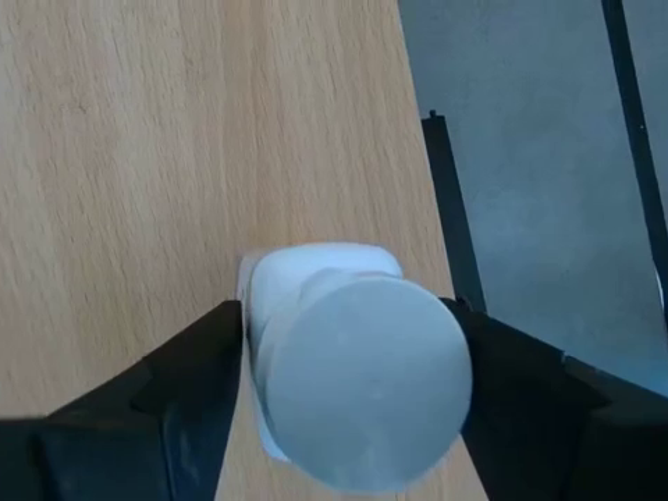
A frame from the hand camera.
1. Distance of the board seen at (59, 167) from the gripper fingertips? Use a full sentence.
The separation between the fingertips and the board seen at (59, 167) measures 10.2 centimeters.
2. What distance separates the white bottle seen at (336, 350) from the camera? Use a full sentence.
From the lens, the white bottle seen at (336, 350) is about 7.7 centimeters away.
3. How far must I translate sideways so my jaws align with the white bottle seen at (336, 350)? Use a full sentence.
Relative to the jaws, the side-to-side position of the white bottle seen at (336, 350) is 0.3 centimeters to the left.
4. Tell me the sideways offset of the white cap seen at (447, 376) relative to the end effector. Use a full sentence.
Taken left-right from the claw, the white cap seen at (447, 376) is located 1.7 centimeters to the right.
